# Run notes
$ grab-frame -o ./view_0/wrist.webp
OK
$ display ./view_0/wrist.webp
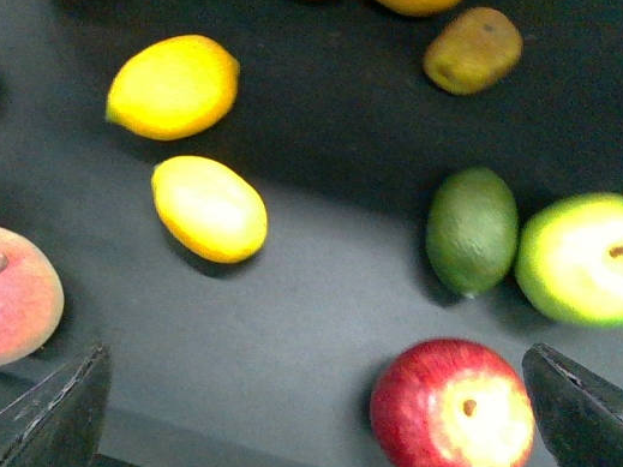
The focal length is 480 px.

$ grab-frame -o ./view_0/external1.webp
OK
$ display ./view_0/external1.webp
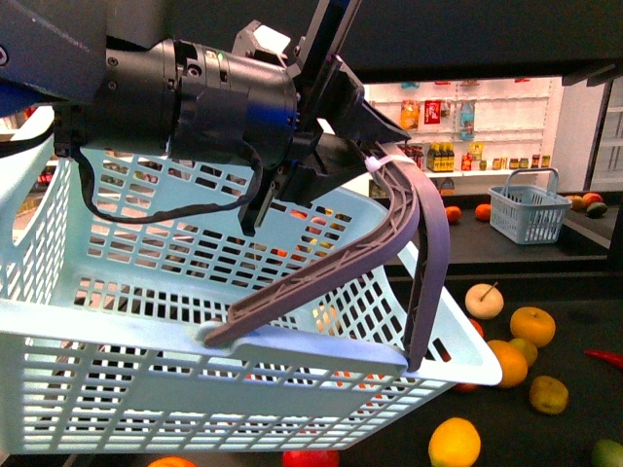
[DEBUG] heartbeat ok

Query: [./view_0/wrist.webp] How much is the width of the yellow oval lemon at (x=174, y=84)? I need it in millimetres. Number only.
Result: 74
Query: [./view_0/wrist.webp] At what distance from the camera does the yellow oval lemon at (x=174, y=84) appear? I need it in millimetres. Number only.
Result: 306
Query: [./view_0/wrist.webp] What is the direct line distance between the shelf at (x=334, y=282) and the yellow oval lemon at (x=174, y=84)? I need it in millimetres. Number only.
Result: 167
